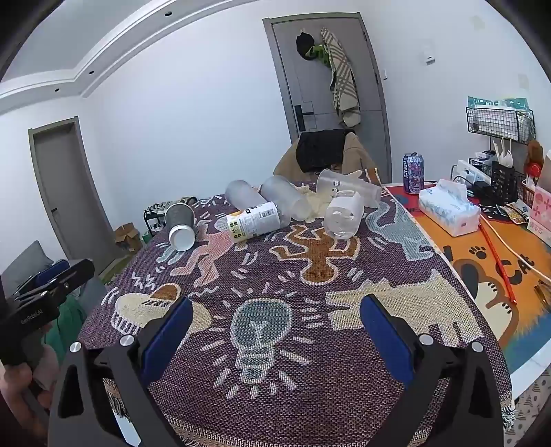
Q1. Distance of the point at (279, 351) from the lens? (in centimetres) Leave out the unit.
A1. 21.1

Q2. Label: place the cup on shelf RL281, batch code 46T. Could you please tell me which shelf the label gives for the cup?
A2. Shelf RL281

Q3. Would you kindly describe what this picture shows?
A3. A gripper's two black jaws reach over a table covered with a dark patterned cloth, with several plastic cups and a labelled container toward the far side, and a cluttered side surface on the right.

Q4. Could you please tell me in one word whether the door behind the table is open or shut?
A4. Shut

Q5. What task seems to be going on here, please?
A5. A gripper seems to be getting ready to pick up or arrange the cups and containers on the table.

Q6. Give me the direct distance from the point at (406, 198) to the tissue box seen at (449, 210). (in centimetres) Leave out the unit.
A6. 19.7

Q7. Camera distance of the soda can seen at (413, 171)? (in centimetres) Leave out the unit.
A7. 46.9

